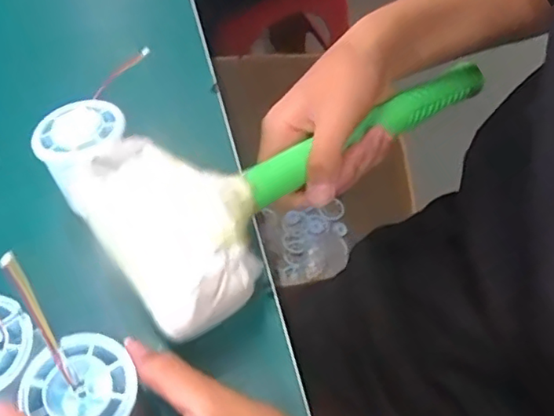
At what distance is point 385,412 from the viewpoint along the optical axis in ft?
1.47

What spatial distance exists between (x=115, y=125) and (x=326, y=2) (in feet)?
2.59

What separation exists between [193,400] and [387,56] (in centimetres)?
25.9

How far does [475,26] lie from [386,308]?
0.24m

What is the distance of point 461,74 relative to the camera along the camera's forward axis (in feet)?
1.54

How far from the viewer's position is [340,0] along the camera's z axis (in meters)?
1.08

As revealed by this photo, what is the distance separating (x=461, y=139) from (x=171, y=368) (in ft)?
1.86

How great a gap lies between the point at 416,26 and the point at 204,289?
0.24 metres

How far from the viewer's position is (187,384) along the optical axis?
283 mm

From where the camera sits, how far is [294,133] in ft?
1.29

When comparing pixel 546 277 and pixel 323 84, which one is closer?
pixel 546 277

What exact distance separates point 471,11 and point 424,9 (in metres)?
0.03

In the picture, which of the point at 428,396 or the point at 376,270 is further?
the point at 376,270

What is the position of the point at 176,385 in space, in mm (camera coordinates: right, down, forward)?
(-49, 86, 283)

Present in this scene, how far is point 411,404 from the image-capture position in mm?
447

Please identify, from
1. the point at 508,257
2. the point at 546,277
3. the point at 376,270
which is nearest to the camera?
the point at 546,277

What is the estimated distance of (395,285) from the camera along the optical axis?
0.52 m

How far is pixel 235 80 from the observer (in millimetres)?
934

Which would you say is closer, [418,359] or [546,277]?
[546,277]

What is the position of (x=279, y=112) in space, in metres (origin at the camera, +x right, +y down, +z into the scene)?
(0.002, -0.065, 0.397)

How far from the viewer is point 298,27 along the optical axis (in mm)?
1417

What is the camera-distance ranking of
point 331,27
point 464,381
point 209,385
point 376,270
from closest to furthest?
1. point 209,385
2. point 464,381
3. point 376,270
4. point 331,27

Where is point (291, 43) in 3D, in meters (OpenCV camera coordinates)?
(0.036, -0.404, 1.434)
